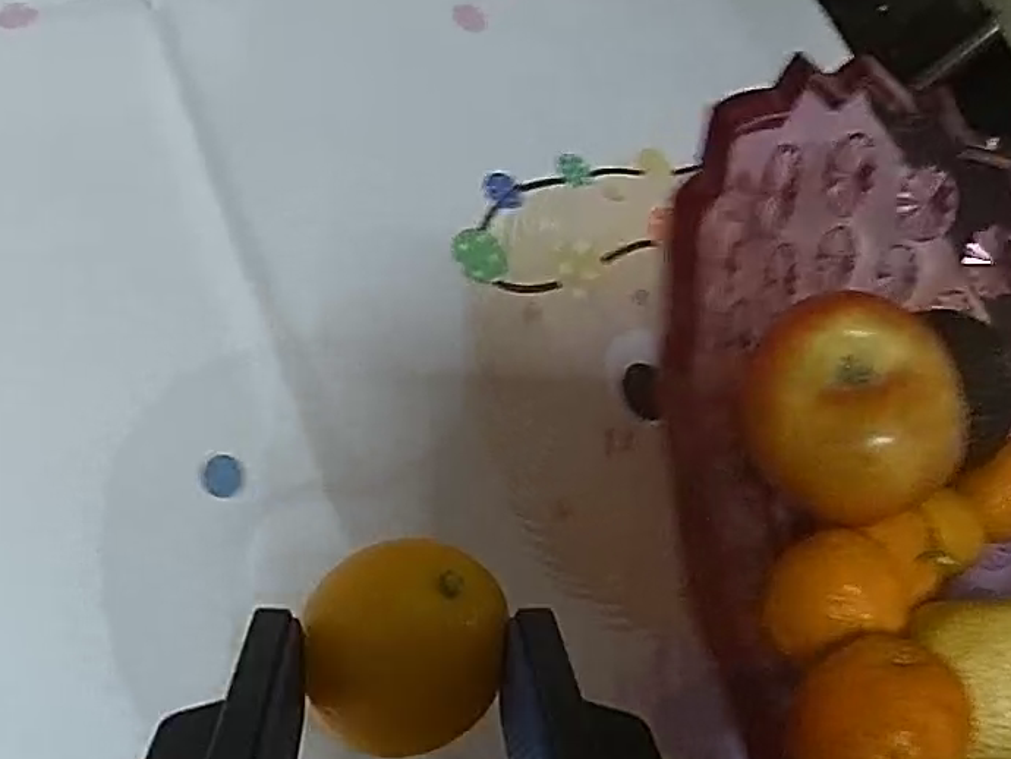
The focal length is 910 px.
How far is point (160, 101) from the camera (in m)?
0.239
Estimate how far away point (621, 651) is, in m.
0.236
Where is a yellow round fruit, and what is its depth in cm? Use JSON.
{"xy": [405, 632], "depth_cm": 11.7}
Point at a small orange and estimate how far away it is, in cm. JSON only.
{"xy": [1007, 485], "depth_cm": 26.1}
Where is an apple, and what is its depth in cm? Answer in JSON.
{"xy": [852, 393], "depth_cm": 20.5}
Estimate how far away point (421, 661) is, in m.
0.116
